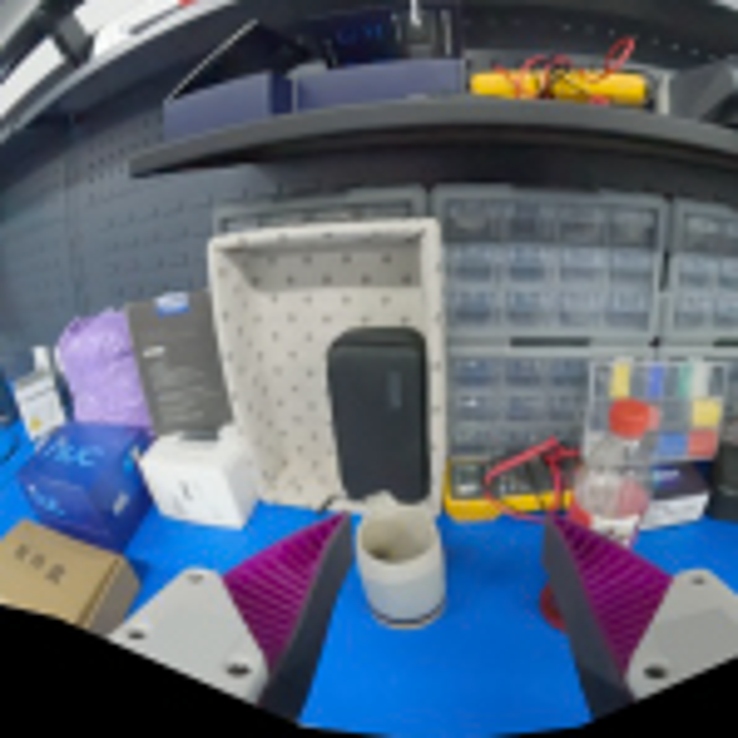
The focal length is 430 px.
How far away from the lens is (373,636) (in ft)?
1.543

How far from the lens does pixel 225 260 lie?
58.4cm

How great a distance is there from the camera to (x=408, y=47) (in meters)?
0.547

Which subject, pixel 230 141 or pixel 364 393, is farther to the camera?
pixel 364 393

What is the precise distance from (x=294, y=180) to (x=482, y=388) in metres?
0.552

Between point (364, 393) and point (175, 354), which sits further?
point (175, 354)

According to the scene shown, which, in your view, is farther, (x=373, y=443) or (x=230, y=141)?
(x=373, y=443)

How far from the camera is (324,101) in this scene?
525 millimetres

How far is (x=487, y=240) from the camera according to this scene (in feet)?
1.912

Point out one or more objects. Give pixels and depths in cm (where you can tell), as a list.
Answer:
- blue counter [458,651]: 43.3 cm
- black box [378,413]: 60.7 cm
- small pale cup [403,557]
- small bottles [611,492]: 36.0 cm

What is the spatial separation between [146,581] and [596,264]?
861mm

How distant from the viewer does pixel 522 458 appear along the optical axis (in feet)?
2.135

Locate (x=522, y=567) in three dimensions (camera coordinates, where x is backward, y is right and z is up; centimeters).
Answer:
(-53.7, 20.5, -28.3)

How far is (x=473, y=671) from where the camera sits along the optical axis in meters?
0.402

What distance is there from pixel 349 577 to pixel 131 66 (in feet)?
3.445

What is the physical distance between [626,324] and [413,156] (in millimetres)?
481

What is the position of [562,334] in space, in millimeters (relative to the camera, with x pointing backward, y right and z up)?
(-611, 292, 52)

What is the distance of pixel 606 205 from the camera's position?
511mm
